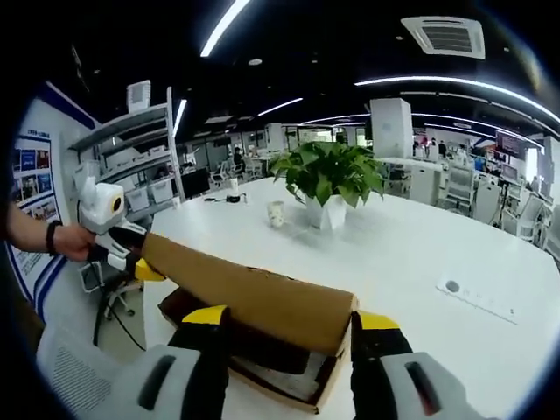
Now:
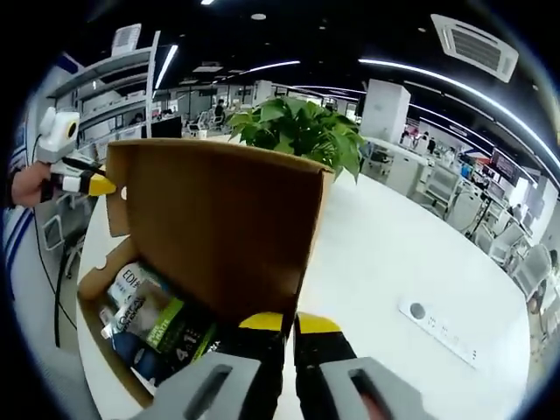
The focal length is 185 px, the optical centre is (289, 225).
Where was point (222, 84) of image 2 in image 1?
[234, 132]
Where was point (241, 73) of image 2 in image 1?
[250, 119]
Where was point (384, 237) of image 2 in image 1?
[414, 239]
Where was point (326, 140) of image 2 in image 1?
[352, 170]
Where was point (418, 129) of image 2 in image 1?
[426, 136]
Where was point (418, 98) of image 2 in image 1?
[418, 105]
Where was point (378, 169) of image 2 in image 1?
[399, 187]
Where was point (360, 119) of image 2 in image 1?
[371, 142]
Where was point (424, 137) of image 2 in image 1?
[433, 143]
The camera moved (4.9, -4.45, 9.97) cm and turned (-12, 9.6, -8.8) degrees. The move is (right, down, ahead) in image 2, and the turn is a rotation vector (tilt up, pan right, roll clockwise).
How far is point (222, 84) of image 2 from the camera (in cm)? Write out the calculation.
Match in image 1: (234, 132)
Lens distortion: too large to triangulate
Depth ≈ 443.4 cm
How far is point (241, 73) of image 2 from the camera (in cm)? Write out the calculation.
Match in image 1: (250, 119)
Lens distortion: too large to triangulate
Depth ≈ 439.0 cm
